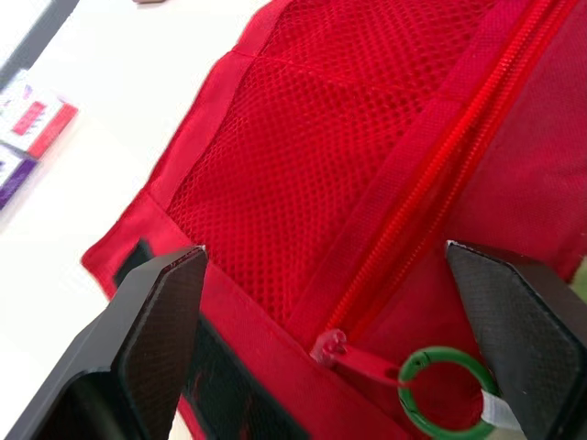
the spot at (x=219, y=88) range from camera (millimeters)	176
spatial distance the spot at (x=547, y=52) to the spot at (x=372, y=225) (millimeters)	68
sensor-to-spot at (x=496, y=115) distance (millimeters)	98
